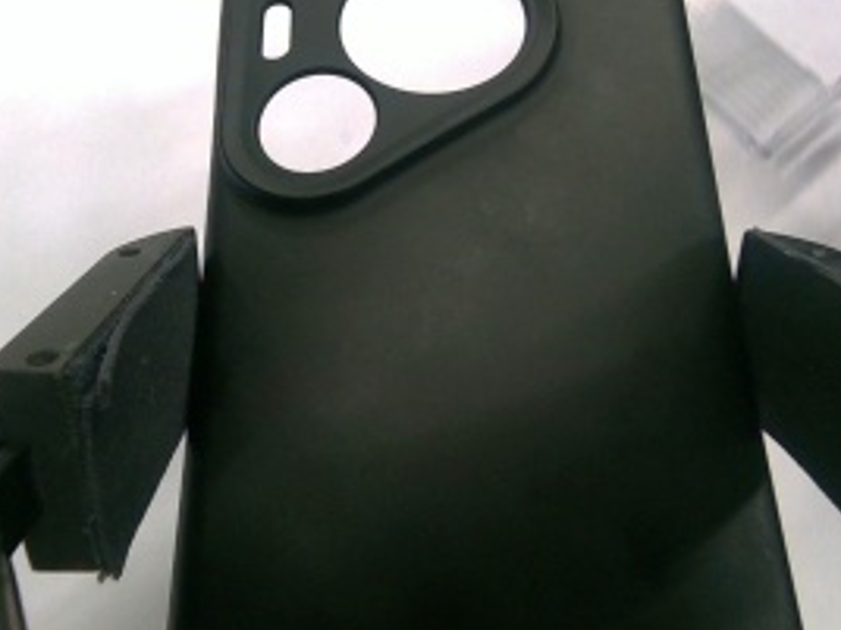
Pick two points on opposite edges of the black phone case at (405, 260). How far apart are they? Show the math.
True size ~ 6.8 cm
Endpoints: (208, 260), (726, 260)
Size in the image = 726 - 208 = 518 px
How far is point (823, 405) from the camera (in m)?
0.07
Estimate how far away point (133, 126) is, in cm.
20.3
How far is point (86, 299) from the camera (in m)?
0.07
